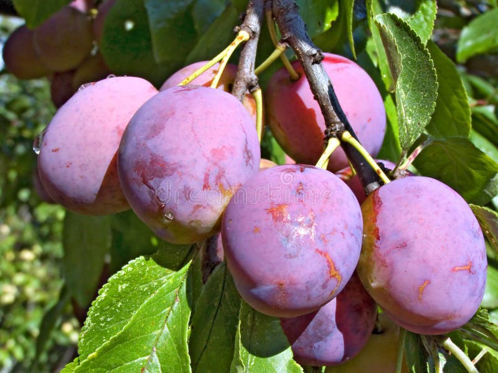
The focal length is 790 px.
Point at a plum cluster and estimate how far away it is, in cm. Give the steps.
Pixel: (274, 206)
Opposite edges: (63, 107), (483, 293)
Size in the image = sqrt((483 - 63)^2 + (293 - 107)^2) = 459 px
Actual size ≈ 14.1 cm
Distance from the camera = focal length * actual size / size in the image = 790 * 14.1 / 459 = 24.3 cm
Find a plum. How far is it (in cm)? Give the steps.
Pixel: (187, 160)
Opposite edges: (158, 234), (214, 90)
Size in the image = sqrt((214 - 158)^2 + (234 - 90)^2) = 155 px
Actual size ≈ 4.7 cm
Distance from the camera = focal length * actual size / size in the image = 790 * 4.7 / 155 = 24.0 cm
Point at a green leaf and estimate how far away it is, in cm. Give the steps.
Pixel: (408, 77)
Opposite edges: (396, 16), (419, 134)
Size in the image = sqrt((419 - 396)^2 + (134 - 16)^2) = 120 px
Actual size ≈ 4.0 cm
Distance from the camera = focal length * actual size / size in the image = 790 * 4.0 / 120 = 26.3 cm
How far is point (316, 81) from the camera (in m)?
0.27
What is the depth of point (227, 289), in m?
0.28
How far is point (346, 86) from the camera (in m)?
0.29
